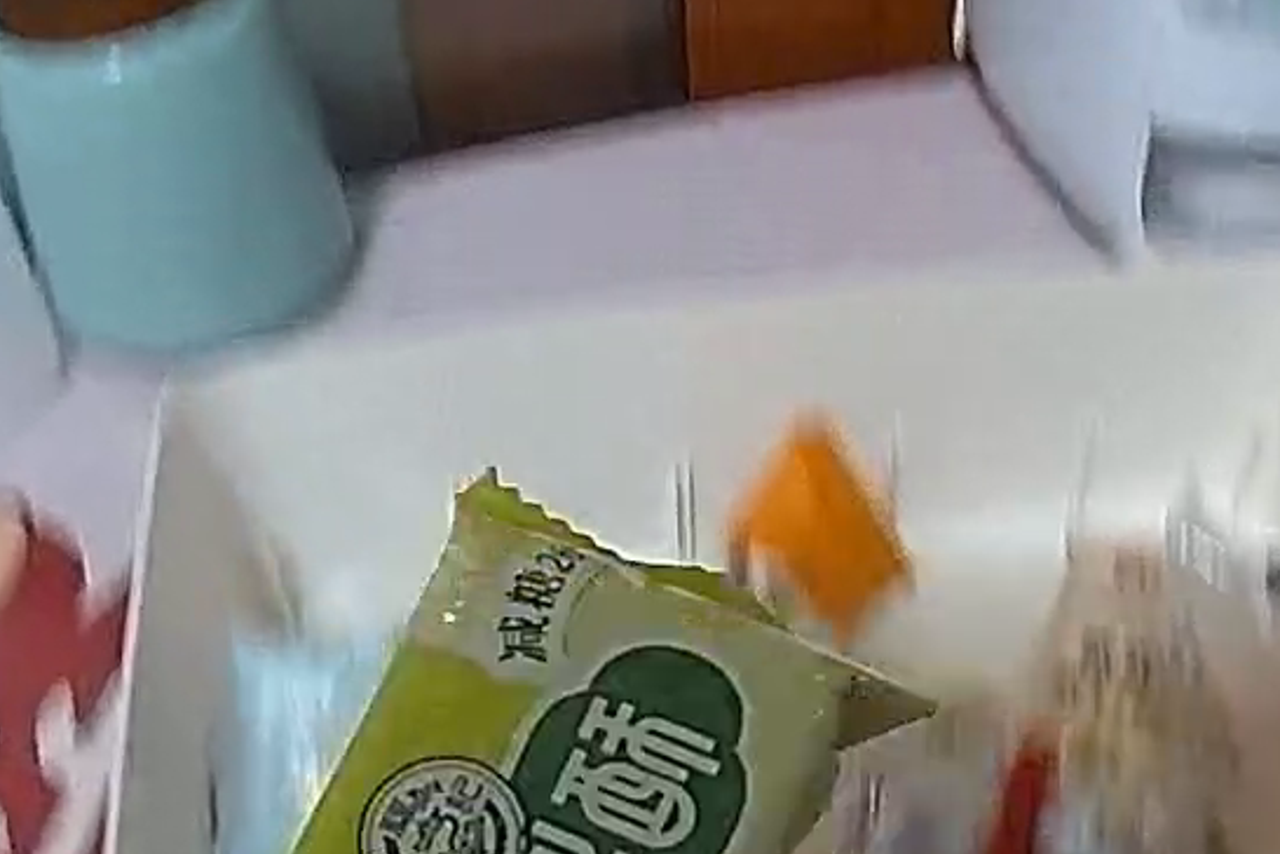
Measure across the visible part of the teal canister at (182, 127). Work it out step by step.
Actual span ~ 9.9 cm
Opposite edges: (14, 184), (306, 87)
Apparent span = sqrt((306 - 14)**2 + (184 - 87)**2) = 308 px
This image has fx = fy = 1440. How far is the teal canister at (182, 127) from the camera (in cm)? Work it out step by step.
Distance from the camera = focal length * actual span / apparent span = 1440 * 9.9 / 308 = 46.3 cm
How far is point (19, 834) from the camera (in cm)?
37.1
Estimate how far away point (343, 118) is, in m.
0.583
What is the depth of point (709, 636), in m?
0.119
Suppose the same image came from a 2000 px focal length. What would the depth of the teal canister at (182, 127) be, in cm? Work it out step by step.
Distance from the camera = focal length * actual span / apparent span = 2000 * 9.9 / 308 = 64.3 cm
